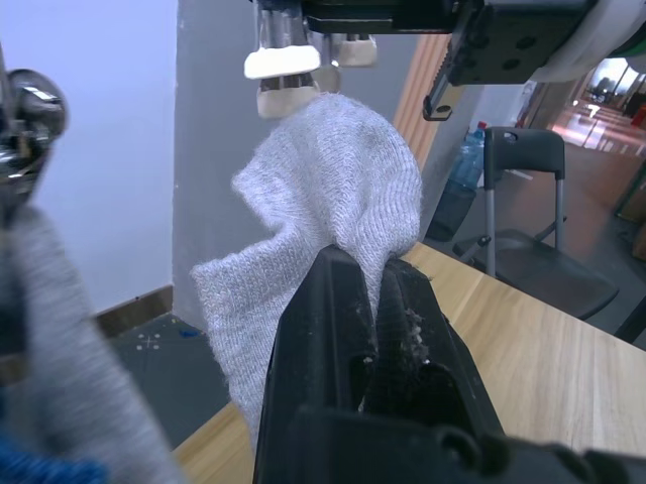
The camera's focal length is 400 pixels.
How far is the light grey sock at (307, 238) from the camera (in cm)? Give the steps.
Real span ≈ 7.3 cm
Endpoints: (212, 345), (400, 137)
Apparent span = √((400 − 212)² + (345 − 137)²) = 280 px
Distance from the camera = focal length × real span / apparent span = 400 × 7.3 / 280 = 10.4 cm
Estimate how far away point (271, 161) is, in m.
0.12
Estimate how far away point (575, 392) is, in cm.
33.9
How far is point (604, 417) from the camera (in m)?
0.32
